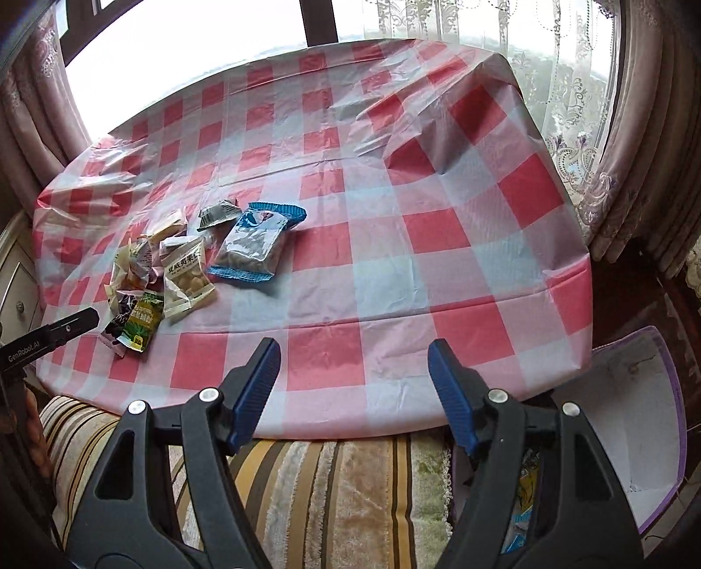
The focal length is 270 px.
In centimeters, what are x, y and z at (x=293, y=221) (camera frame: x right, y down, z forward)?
(-6.1, -5.0, 25.8)

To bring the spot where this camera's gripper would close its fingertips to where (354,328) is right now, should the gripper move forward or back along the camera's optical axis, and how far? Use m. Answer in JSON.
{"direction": "forward", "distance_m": 0.071}

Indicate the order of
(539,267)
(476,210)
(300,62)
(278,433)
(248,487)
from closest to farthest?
1. (248,487)
2. (278,433)
3. (539,267)
4. (476,210)
5. (300,62)

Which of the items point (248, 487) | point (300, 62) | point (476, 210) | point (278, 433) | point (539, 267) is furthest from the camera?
point (300, 62)

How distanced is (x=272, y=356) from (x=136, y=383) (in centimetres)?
20.6

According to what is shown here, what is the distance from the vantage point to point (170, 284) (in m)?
0.23

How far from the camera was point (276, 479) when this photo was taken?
111mm

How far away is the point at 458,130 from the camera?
0.26 m

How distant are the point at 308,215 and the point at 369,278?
0.11 meters

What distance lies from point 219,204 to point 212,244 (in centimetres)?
4.7

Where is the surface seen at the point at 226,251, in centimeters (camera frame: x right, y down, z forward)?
(-12.7, -2.1, 24.5)

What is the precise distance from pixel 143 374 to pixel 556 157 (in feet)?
3.86

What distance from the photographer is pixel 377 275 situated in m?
0.23

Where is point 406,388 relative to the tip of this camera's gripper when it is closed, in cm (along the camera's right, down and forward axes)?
(3.3, 4.0, 3.5)

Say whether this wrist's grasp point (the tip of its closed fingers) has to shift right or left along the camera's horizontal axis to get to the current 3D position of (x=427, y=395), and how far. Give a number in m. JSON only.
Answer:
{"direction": "right", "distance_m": 0.046}

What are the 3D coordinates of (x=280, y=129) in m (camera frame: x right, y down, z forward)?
(-0.128, -0.245, 0.406)

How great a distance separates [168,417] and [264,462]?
87 mm

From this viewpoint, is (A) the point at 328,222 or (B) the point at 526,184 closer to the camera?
(B) the point at 526,184

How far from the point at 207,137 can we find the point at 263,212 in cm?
32.3

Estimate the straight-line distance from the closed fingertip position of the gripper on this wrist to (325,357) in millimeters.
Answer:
68

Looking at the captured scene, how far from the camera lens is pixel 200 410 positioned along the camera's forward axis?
0.213 feet

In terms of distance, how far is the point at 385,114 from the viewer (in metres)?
0.34

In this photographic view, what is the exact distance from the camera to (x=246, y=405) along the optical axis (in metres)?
0.07

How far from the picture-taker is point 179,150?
1.421 ft

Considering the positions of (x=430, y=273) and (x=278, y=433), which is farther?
(x=430, y=273)

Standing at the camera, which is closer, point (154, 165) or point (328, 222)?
point (328, 222)

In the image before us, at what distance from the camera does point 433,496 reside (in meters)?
0.11
